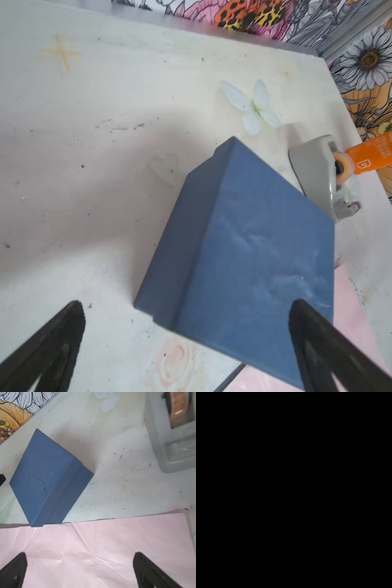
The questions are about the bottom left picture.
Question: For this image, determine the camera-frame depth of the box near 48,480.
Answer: around 17.1 centimeters

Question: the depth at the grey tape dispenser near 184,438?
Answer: around 15.1 centimeters

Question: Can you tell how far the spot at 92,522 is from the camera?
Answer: around 20.6 centimeters

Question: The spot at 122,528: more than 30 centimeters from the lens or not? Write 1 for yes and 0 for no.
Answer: 0

